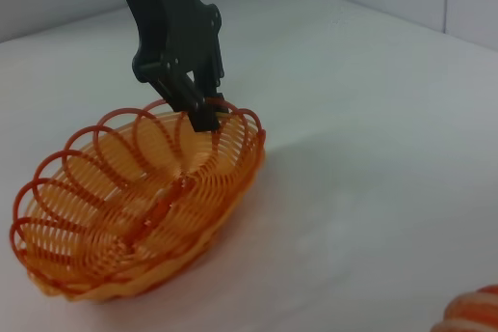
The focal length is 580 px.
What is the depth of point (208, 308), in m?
0.317
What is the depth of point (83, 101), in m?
0.577
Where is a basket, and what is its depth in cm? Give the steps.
Position in the image: (134, 203)
Opposite edges: (36, 283), (237, 108)
Span in pixels = sqrt((237 - 36)^2 + (283 - 108)^2) = 267 px
Actual span ≈ 17.4 cm
Depth = focal length * actual span / span in pixels = 580 * 17.4 / 267 = 37.8 cm
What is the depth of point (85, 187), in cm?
40.1
